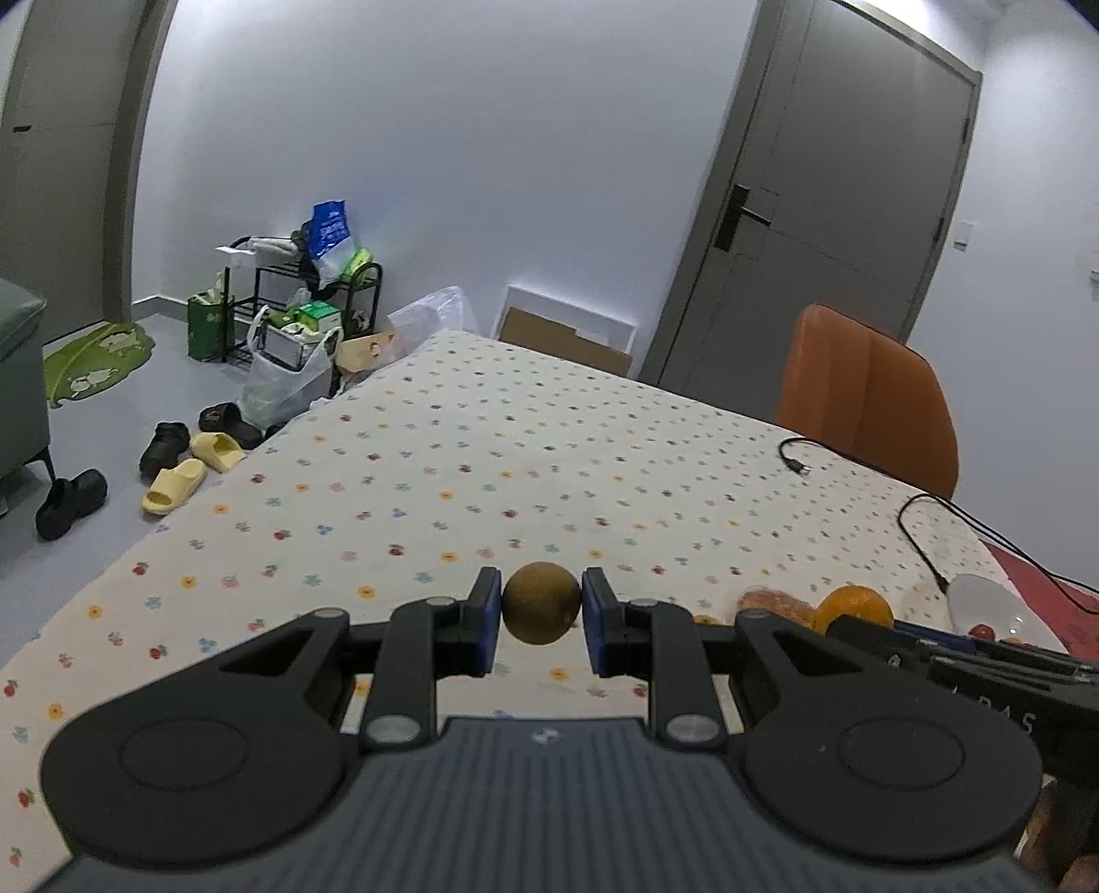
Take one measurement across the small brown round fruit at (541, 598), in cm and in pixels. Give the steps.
Actual size ≈ 2.4 cm
Edges: (541, 562), (541, 645)
Size in the image = 645 - 562 = 83 px
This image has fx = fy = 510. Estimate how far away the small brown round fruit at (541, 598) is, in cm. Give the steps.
Depth = focal length * actual size / size in the image = 510 * 2.4 / 83 = 14.7 cm
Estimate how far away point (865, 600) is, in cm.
17.4
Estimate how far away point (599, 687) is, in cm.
20.2
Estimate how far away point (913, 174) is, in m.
1.229
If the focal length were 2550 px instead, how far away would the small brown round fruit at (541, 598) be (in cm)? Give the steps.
Depth = focal length * actual size / size in the image = 2550 * 2.4 / 83 = 73.7 cm
